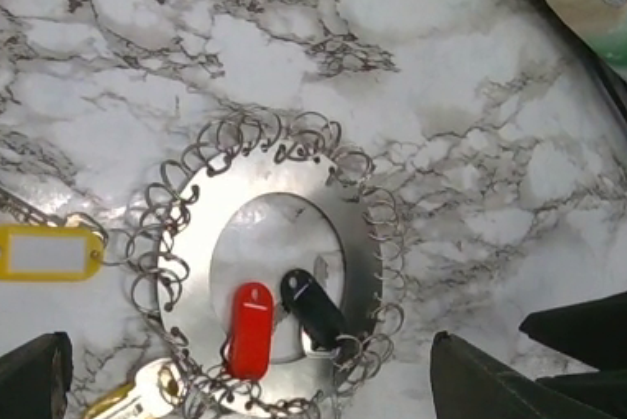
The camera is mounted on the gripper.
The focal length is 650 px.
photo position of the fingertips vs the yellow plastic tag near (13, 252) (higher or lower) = Lower
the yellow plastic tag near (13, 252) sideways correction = Left by 3.8 inches
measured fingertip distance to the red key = 6.5 inches
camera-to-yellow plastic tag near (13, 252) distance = 9.9 inches
